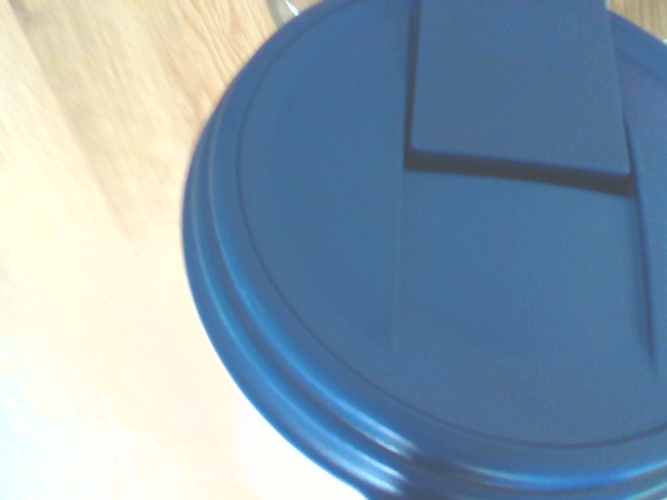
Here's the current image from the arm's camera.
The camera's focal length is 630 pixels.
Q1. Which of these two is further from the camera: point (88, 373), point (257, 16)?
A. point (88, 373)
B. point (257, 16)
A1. A

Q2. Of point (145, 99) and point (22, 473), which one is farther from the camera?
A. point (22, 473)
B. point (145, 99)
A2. A

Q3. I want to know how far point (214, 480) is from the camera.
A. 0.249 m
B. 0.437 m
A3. B

